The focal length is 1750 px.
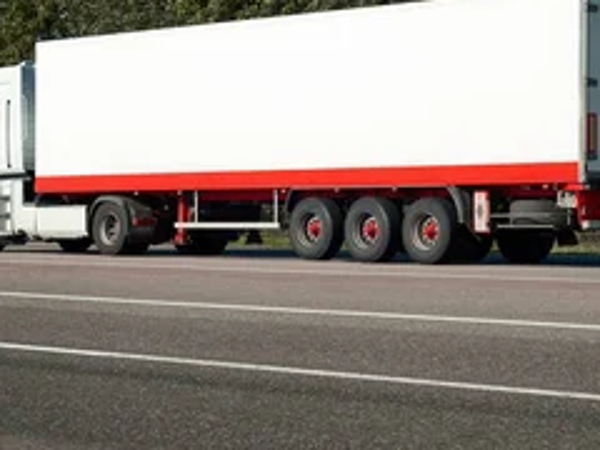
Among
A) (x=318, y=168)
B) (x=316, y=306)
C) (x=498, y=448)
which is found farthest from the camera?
(x=318, y=168)

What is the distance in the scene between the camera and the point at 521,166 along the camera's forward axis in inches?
904

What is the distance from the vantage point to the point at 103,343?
12552 millimetres

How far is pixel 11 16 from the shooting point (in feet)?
202

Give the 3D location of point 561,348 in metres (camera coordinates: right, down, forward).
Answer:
(1.74, 0.82, 11.67)

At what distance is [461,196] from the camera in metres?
23.7

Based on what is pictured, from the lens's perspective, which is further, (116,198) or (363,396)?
(116,198)

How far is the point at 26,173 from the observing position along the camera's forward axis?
101 ft

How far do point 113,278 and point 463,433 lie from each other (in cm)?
1250

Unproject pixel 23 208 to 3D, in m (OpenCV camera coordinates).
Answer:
(-4.84, -0.28, 30.66)

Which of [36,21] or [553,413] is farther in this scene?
[36,21]

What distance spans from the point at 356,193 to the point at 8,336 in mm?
12471

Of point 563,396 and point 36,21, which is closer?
point 563,396

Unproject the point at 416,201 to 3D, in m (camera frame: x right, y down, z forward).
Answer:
(1.61, -0.33, 24.24)

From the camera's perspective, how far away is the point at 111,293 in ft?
57.6

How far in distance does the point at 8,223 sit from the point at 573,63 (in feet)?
40.5

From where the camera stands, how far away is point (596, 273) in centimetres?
2025

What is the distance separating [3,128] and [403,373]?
2183 cm

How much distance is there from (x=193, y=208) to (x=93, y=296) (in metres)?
10.6

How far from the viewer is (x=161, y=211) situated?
28860 mm

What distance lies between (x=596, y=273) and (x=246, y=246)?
47.8 ft

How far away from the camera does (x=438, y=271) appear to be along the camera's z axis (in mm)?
21061

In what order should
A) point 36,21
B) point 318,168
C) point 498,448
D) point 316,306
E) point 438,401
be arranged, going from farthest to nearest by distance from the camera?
point 36,21 > point 318,168 > point 316,306 > point 438,401 > point 498,448
